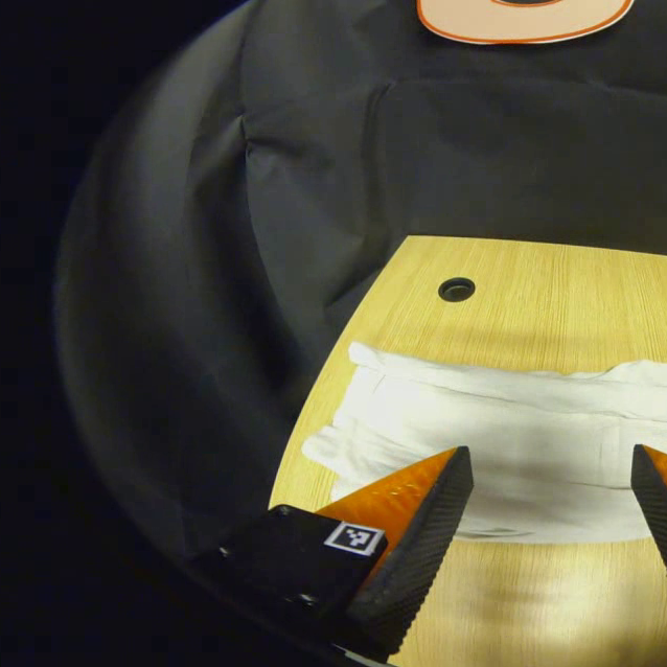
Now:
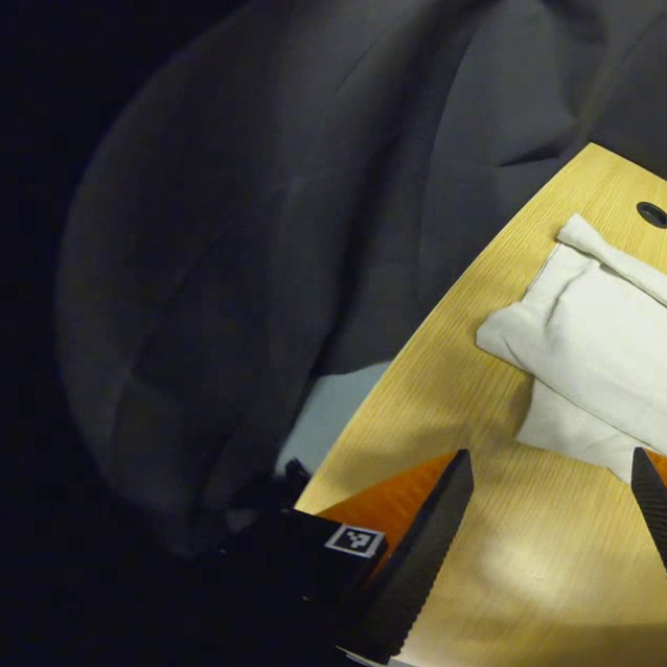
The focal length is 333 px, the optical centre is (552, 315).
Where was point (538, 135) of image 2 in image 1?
[341, 266]
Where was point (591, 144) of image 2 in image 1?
[407, 238]
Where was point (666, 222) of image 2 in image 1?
[469, 290]
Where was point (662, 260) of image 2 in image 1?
[457, 334]
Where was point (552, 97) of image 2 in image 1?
[331, 230]
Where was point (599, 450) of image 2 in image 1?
hidden
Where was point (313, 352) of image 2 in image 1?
hidden
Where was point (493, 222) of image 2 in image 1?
hidden
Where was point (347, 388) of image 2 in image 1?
hidden
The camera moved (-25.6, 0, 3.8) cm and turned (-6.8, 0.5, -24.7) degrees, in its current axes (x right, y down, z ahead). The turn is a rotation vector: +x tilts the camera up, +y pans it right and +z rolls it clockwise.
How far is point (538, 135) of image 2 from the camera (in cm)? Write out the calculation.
In image 1: (341, 266)
Lens distortion: too large to triangulate
Depth ≈ 42.0 cm
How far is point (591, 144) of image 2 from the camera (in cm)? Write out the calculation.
In image 1: (407, 238)
Lens distortion: too large to triangulate
Depth ≈ 51.7 cm
